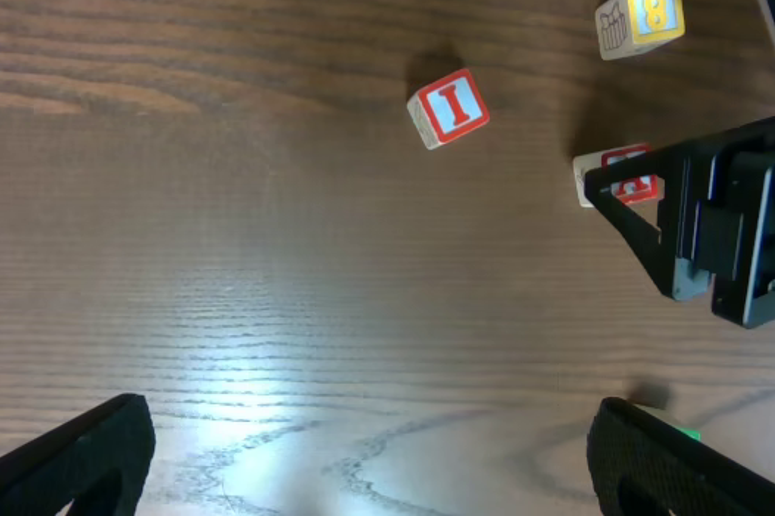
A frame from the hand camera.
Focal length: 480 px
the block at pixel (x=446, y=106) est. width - 0.03 meters
